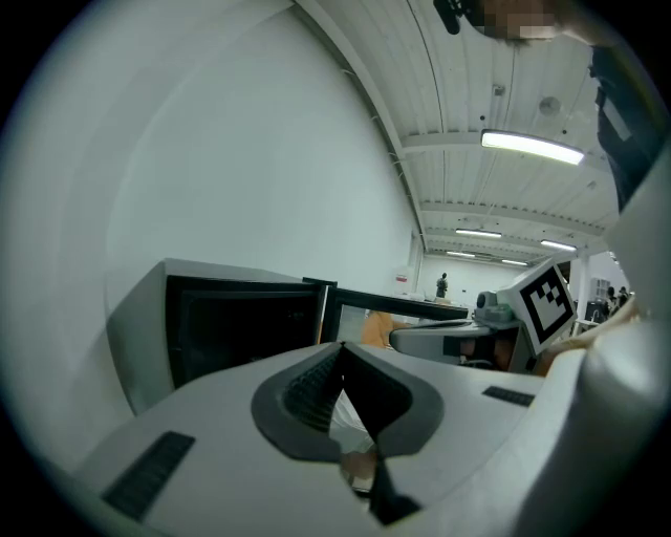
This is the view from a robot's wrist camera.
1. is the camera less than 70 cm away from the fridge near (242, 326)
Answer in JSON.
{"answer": true}
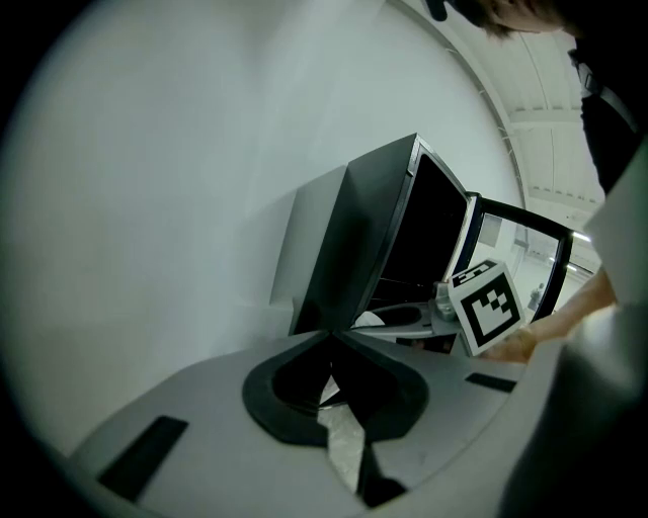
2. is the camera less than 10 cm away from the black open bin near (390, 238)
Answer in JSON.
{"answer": false}
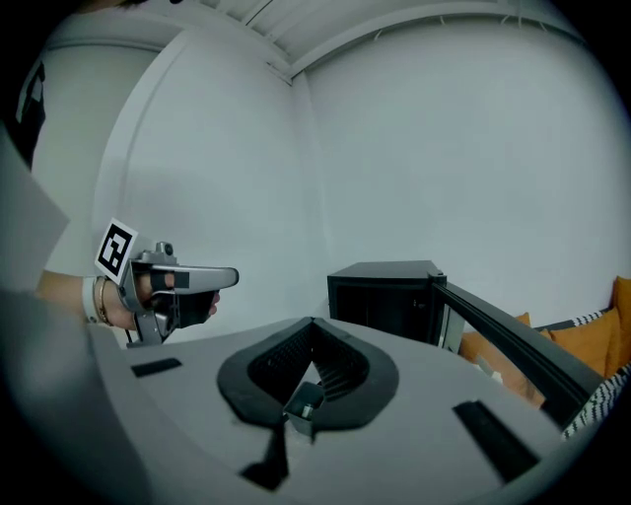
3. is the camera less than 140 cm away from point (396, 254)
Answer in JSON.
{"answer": true}
